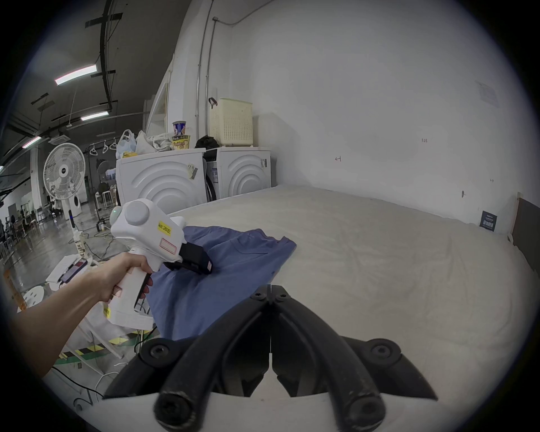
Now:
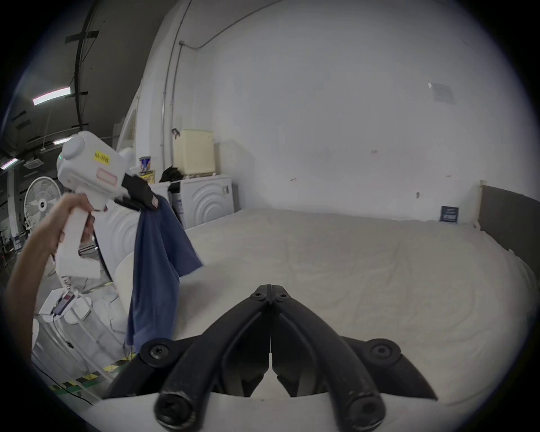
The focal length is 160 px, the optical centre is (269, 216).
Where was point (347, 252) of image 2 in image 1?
[404, 239]
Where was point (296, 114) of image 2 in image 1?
[344, 90]
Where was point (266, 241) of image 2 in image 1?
[315, 217]
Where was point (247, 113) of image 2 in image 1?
[290, 86]
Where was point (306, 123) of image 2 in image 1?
[354, 101]
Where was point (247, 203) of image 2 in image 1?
[286, 178]
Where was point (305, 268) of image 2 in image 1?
[365, 251]
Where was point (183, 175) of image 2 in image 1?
[219, 145]
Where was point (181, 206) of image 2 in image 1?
[216, 175]
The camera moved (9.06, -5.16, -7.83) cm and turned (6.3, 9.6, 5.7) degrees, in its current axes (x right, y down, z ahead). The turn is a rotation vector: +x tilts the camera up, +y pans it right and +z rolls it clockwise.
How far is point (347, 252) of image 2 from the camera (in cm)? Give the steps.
In image 1: (404, 239)
Lens distortion: too large to triangulate
Estimated depth ≈ 54.9 cm
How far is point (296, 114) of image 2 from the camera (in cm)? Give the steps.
In image 1: (344, 90)
Lens distortion: too large to triangulate
Estimated depth ≈ 112.3 cm
